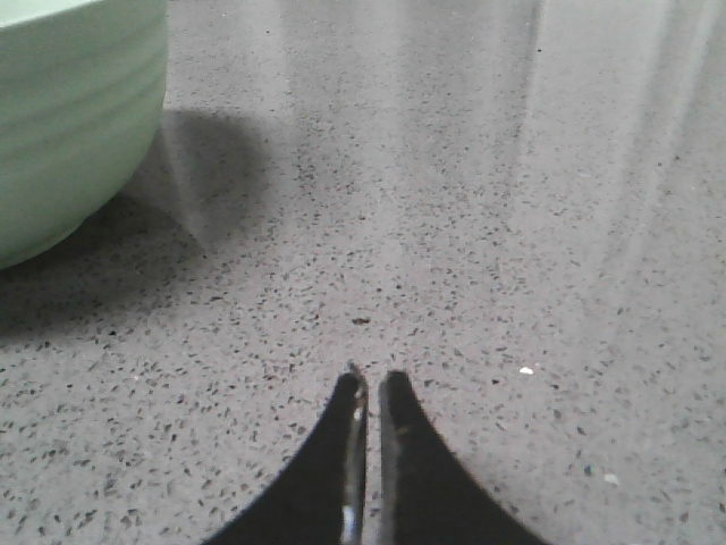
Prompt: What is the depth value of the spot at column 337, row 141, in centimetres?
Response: About 30.9 cm

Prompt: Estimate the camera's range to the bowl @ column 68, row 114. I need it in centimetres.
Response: About 17.2 cm

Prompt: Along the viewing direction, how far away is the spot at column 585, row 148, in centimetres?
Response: About 29.4 cm

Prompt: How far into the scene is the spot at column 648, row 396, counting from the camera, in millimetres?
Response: About 165 mm

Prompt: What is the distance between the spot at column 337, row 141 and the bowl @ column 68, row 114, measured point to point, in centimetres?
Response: About 15.7 cm

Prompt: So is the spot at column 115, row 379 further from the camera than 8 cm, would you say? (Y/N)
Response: Y

